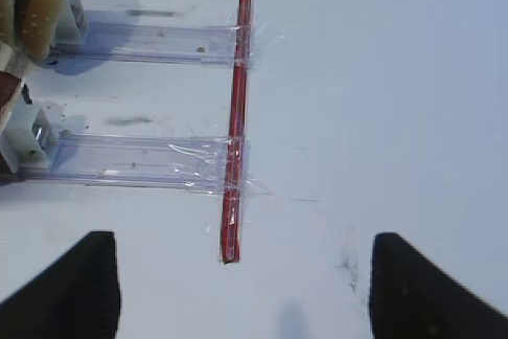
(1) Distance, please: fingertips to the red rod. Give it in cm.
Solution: 19.1 cm
